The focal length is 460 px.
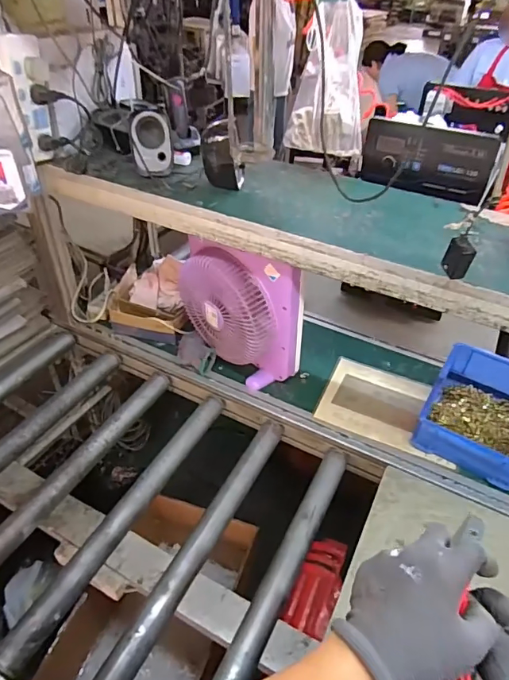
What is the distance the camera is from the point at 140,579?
37.15 inches

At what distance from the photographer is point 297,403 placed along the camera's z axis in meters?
1.018

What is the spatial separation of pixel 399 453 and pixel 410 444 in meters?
0.034

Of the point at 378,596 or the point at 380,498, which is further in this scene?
the point at 380,498

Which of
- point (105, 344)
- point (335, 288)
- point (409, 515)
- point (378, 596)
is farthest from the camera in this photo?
point (335, 288)

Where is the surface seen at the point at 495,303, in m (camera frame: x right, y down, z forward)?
(0.346, -0.051, 0.658)

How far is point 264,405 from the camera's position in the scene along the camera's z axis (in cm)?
101.4

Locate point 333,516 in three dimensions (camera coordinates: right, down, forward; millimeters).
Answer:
(214, 480, 1225)

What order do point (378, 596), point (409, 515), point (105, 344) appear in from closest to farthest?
point (378, 596), point (409, 515), point (105, 344)

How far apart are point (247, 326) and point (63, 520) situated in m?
0.622

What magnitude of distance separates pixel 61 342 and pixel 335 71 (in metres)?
0.900

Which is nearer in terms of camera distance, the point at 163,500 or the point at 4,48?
the point at 4,48

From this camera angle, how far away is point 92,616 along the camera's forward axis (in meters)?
1.120

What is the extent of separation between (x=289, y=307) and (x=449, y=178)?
502 millimetres

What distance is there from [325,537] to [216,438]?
2.231ft

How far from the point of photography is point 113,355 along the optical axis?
44.54 inches

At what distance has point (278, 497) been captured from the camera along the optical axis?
154.1 cm

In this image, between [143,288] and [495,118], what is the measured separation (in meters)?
1.113

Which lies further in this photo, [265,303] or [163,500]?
[163,500]

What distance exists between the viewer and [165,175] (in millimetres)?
899

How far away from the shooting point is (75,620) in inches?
40.71

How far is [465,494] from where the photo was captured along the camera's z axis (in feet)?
2.832

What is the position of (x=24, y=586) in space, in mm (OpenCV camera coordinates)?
(-629, 675, 1231)
